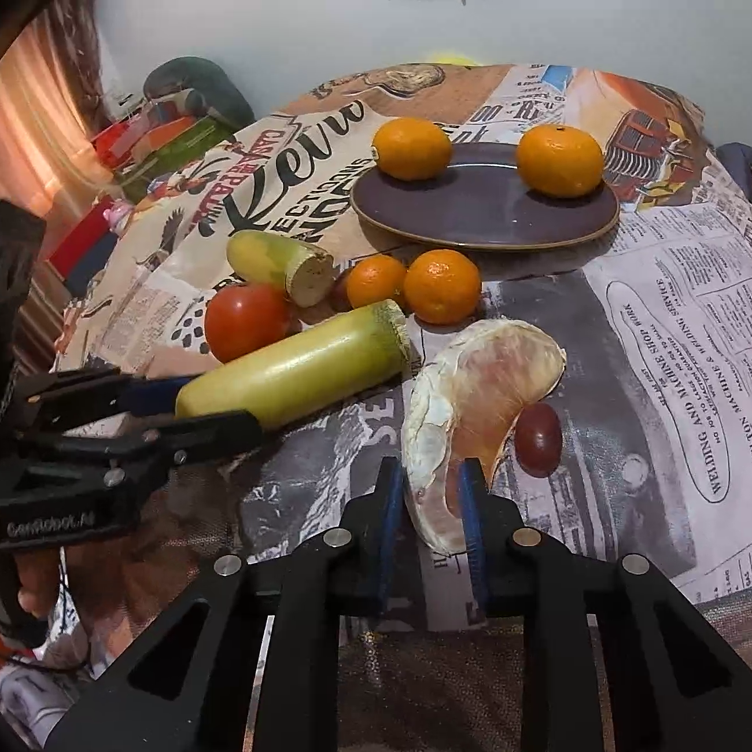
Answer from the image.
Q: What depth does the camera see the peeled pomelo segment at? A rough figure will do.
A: 5 inches.
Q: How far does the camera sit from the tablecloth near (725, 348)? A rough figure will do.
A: 6 inches.
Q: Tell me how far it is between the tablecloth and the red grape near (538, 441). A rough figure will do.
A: 5 inches.
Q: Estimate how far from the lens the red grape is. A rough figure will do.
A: 5 inches.
